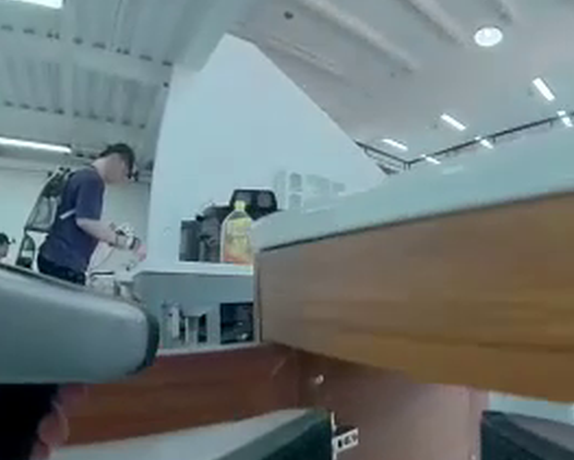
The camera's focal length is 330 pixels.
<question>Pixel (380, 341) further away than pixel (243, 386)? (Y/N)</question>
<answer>N.</answer>
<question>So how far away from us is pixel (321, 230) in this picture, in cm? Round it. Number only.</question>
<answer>21</answer>
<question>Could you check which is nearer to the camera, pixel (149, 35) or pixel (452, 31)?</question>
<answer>pixel (149, 35)</answer>
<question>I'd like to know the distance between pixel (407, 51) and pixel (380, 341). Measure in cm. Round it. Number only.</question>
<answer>873</answer>
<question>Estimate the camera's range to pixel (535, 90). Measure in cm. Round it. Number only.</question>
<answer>623</answer>
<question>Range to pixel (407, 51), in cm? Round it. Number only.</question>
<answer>719</answer>
